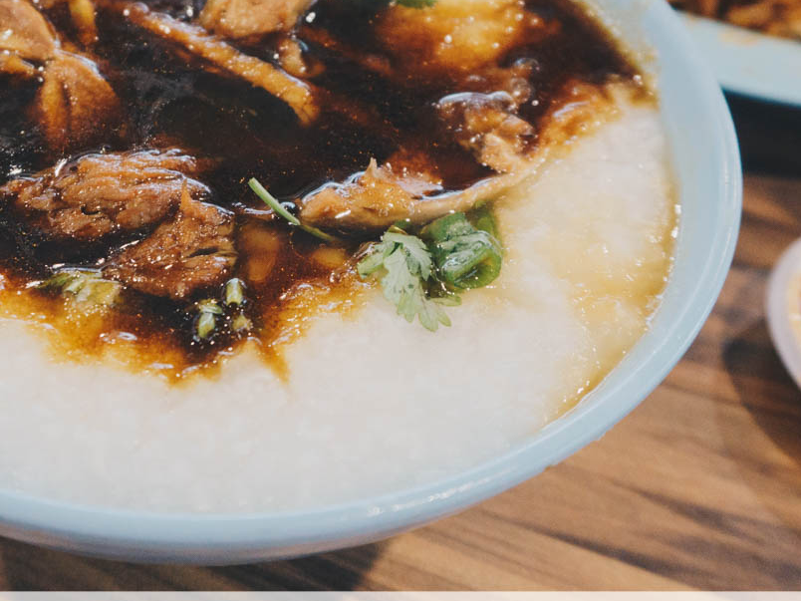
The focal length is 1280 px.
Query: Who's closer to the camera, the green garnish seen at (434, 265) or the point at (272, 29)?
Result: The green garnish seen at (434, 265).
Query: Distance of the braised duck meat seen at (106, 191) from the lens?
Result: 19.2 centimetres.
Query: is the point at (122, 254) more distant from the lens than the point at (439, 31)
Result: Nope.
Query: How far back from the lens is the point at (249, 271)?
Result: 18.9 centimetres.
Query: The braised duck meat seen at (106, 191) is how far from the point at (439, 31)?
Result: 7.2 centimetres.
